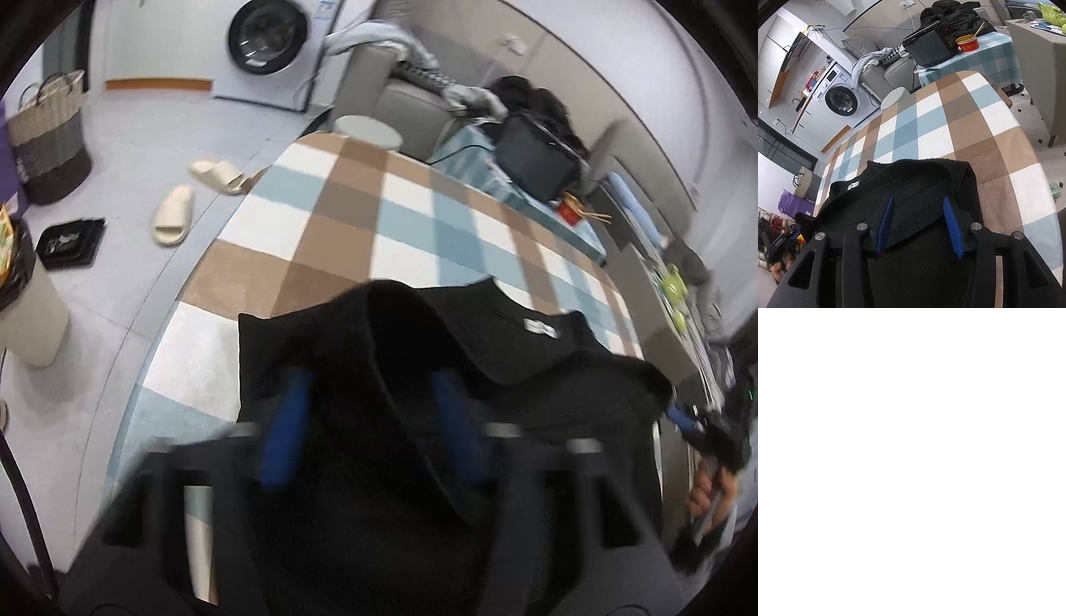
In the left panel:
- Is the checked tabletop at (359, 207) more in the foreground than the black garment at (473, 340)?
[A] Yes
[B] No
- [B] No
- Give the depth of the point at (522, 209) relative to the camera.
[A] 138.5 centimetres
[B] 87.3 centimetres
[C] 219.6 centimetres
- [B] 87.3 centimetres
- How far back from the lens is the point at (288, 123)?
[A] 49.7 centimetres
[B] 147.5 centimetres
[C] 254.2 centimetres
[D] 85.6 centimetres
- [B] 147.5 centimetres
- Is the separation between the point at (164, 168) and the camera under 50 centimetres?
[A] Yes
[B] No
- [B] No
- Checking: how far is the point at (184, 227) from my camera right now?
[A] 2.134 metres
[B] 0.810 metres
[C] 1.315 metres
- [B] 0.810 metres
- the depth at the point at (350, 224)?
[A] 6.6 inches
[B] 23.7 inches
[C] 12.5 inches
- [C] 12.5 inches
